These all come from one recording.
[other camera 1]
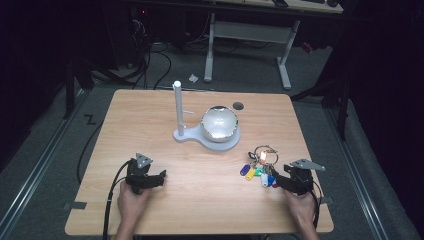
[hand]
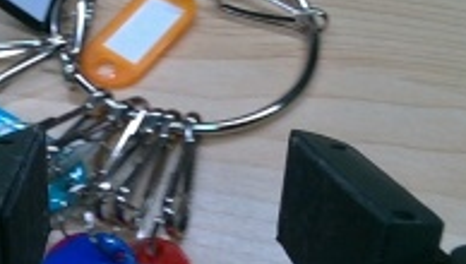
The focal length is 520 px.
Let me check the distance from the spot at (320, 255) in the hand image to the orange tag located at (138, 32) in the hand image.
around 10.8cm

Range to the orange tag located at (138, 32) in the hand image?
around 17.3cm

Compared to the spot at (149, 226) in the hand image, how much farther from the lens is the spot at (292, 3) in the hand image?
around 5.7cm

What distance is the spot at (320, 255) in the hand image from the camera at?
around 9.2cm

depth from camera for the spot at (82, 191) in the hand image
around 13.7cm

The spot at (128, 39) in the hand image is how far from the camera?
around 17.1cm

